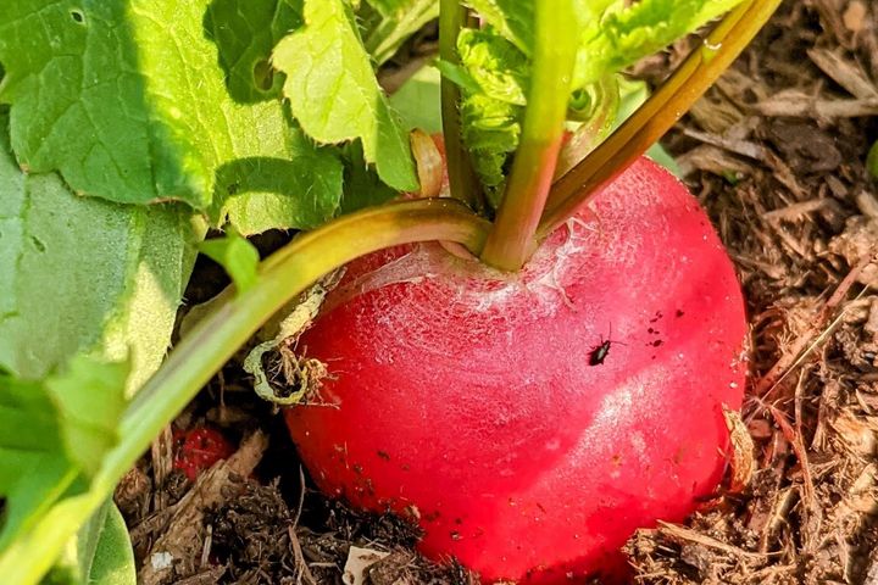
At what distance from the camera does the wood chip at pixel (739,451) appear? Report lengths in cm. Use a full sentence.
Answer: From the viewpoint of this photo, the wood chip at pixel (739,451) is 16.1 cm away.
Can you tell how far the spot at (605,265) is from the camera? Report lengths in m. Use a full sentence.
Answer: The camera is separated from the spot at (605,265) by 0.154 m.
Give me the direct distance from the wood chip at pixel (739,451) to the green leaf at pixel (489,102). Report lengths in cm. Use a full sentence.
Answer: As the crow flies, the wood chip at pixel (739,451) to the green leaf at pixel (489,102) is 4.4 cm.
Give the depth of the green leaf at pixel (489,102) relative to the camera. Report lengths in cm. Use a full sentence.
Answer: The distance between the lens and the green leaf at pixel (489,102) is 14.0 cm.
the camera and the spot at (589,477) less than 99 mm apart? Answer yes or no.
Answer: No.
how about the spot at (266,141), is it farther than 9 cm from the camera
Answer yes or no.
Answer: Yes.
